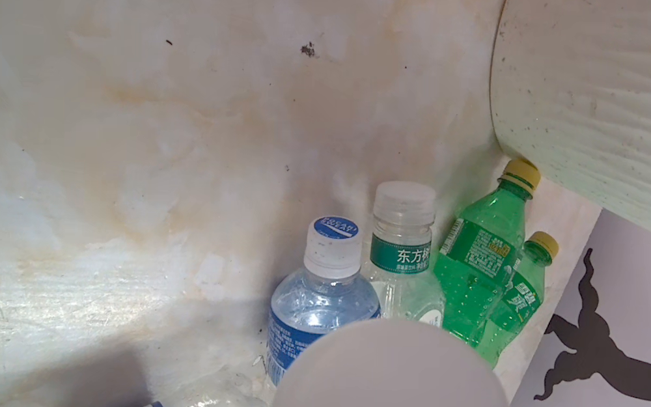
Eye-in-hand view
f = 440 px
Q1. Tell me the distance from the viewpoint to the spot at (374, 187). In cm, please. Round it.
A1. 29 cm.

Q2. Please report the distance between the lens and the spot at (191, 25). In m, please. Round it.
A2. 0.19 m.

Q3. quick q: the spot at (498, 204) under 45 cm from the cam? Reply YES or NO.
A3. YES.

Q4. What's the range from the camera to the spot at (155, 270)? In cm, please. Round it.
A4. 22 cm.

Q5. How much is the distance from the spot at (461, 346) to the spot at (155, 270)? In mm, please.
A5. 180 mm.

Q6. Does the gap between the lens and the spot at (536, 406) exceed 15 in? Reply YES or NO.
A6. YES.

